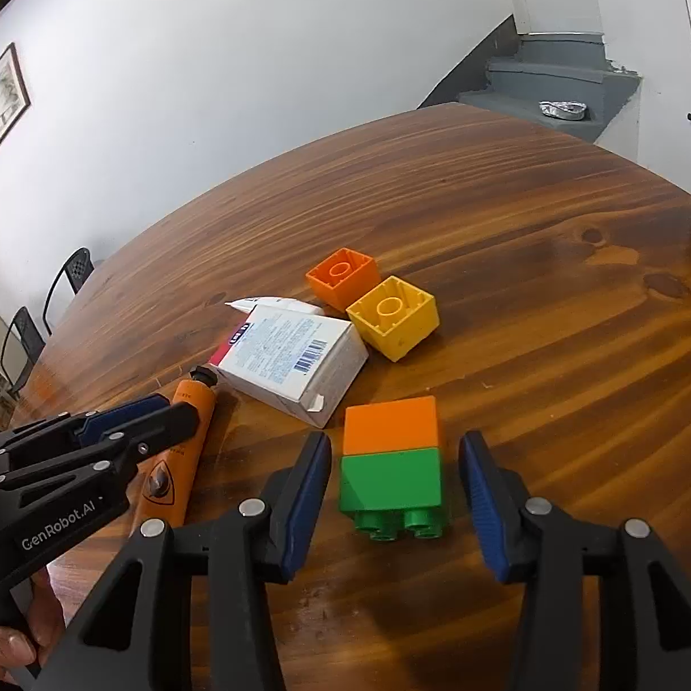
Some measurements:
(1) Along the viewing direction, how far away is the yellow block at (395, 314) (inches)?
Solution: 6.3
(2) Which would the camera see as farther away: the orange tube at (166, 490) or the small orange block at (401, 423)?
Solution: orange tube
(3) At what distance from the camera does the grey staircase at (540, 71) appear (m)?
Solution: 1.045
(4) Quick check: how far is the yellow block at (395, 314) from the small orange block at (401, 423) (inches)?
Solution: 2.6
